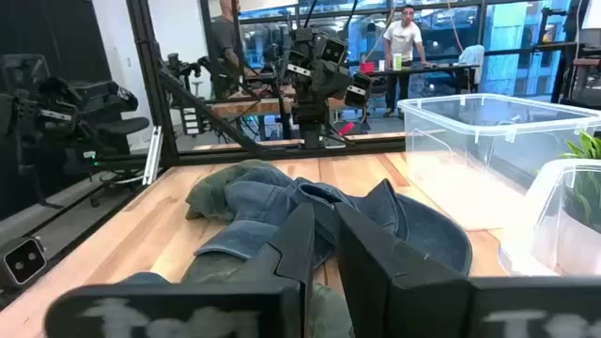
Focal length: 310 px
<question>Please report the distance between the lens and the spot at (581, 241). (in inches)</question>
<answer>Approx. 11.0 in</answer>
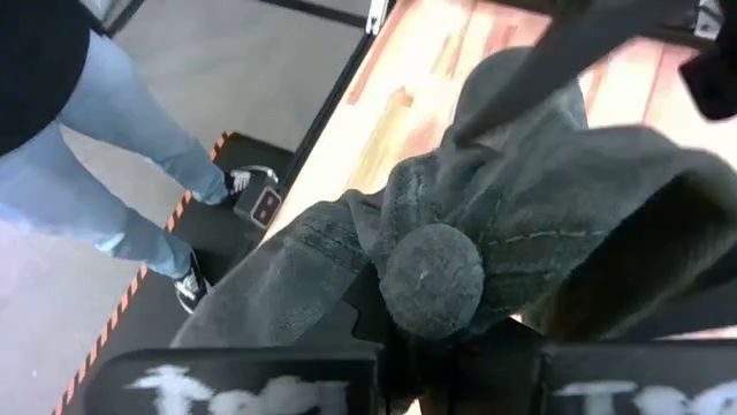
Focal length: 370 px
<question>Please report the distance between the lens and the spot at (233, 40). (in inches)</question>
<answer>Approx. 70.4 in</answer>
